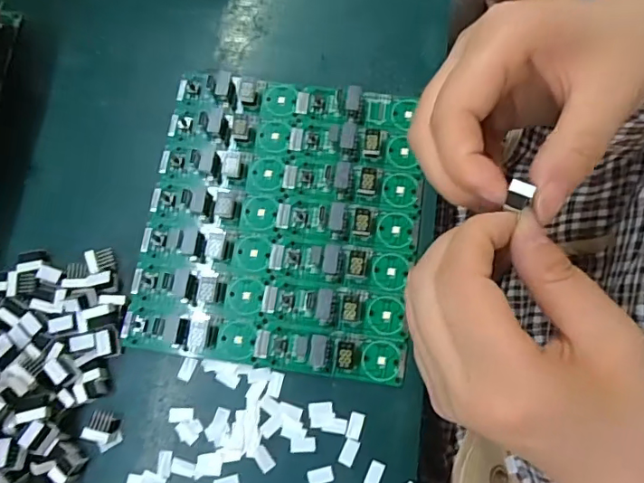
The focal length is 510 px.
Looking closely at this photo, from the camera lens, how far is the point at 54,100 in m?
0.283

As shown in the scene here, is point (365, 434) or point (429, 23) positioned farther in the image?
point (429, 23)

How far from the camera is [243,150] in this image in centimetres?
27.2

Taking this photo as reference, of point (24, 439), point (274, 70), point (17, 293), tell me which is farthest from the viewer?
point (274, 70)

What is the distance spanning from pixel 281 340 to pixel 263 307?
1.8 centimetres

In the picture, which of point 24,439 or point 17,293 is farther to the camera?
point 17,293

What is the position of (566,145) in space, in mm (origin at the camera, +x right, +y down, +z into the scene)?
(85, -34, 178)

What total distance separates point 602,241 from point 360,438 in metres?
0.168

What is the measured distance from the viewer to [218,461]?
23.7 cm

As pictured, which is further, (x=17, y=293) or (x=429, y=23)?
(x=429, y=23)

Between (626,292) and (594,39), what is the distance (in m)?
0.096

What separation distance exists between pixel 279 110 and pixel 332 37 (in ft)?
0.189

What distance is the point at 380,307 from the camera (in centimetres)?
25.0

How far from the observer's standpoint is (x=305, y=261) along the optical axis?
25.6cm

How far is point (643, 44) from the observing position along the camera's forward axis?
7.63 inches

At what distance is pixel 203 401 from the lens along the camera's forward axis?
0.800 ft

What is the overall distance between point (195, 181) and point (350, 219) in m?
0.083

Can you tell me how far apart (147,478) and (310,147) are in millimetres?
179

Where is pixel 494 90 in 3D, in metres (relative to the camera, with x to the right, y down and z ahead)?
(0.061, -0.053, 0.181)

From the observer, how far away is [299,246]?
25.8 cm

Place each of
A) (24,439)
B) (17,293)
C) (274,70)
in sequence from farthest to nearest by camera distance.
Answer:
(274,70)
(17,293)
(24,439)

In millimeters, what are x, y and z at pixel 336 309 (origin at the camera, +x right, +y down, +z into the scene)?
(7, 33, 250)

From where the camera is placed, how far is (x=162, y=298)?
9.92 inches
